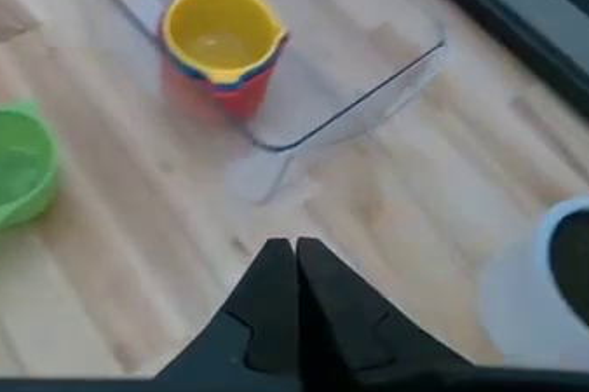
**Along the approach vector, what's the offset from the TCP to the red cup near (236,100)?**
277 mm

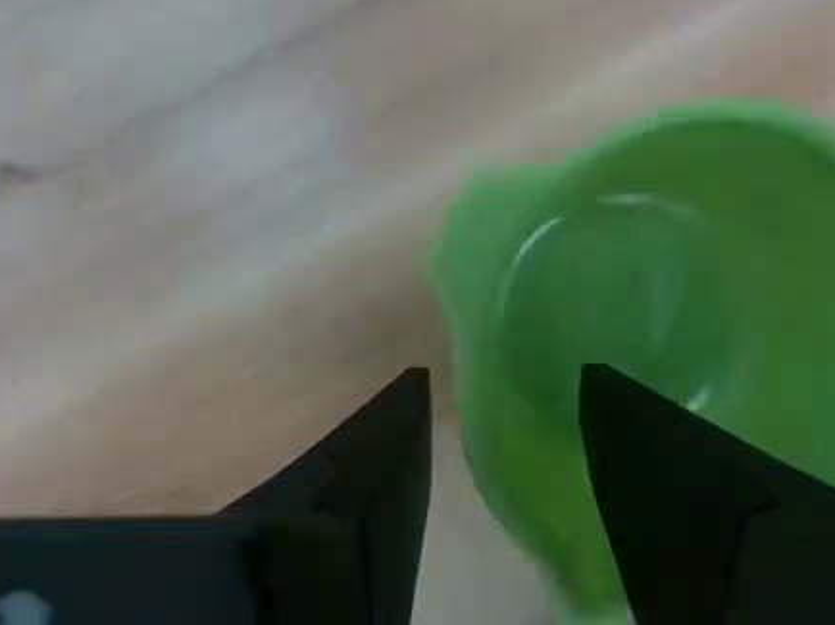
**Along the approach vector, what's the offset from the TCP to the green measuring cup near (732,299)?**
20 mm

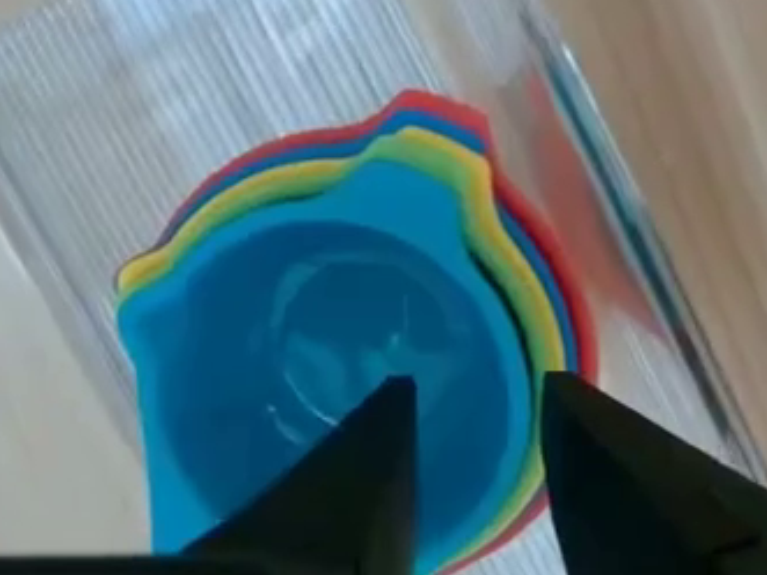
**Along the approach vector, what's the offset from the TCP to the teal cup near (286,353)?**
18 mm

